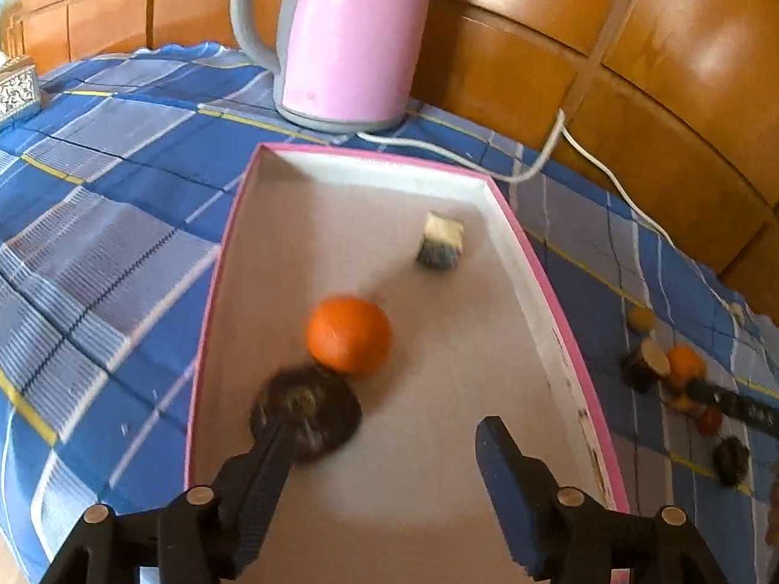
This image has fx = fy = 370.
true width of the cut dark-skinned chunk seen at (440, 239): 2.5 cm
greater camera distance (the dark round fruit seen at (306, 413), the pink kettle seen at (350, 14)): the pink kettle
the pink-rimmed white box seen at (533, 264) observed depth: 22.7 cm
